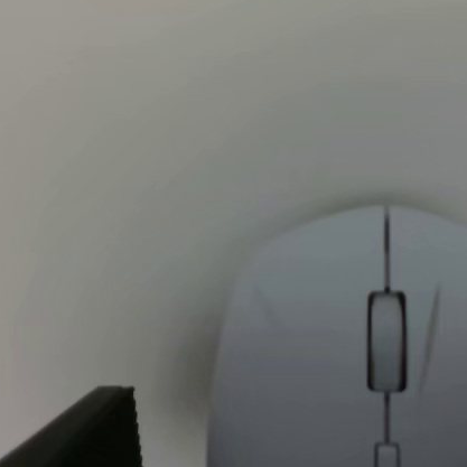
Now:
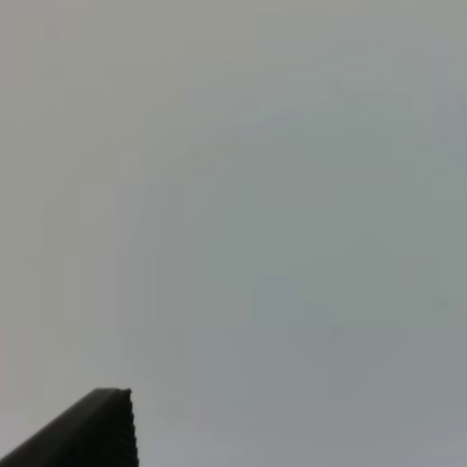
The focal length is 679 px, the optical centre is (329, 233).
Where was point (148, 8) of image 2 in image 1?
out of view
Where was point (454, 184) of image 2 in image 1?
out of view
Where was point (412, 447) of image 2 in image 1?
out of view
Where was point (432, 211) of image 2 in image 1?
out of view
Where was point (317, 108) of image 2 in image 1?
[392, 102]
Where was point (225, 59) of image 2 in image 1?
out of view
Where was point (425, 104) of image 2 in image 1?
out of view
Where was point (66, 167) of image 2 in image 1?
out of view
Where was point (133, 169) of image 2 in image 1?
out of view
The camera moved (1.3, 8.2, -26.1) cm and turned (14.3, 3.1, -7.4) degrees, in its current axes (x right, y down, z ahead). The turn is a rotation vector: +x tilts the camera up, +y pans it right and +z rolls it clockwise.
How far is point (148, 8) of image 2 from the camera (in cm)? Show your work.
Match in image 1: out of view, so can't triangulate
Estimated depth ~ 40.4 cm
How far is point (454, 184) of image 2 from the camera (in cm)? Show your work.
Match in image 1: out of view, so can't triangulate
Estimated depth ~ 39.1 cm
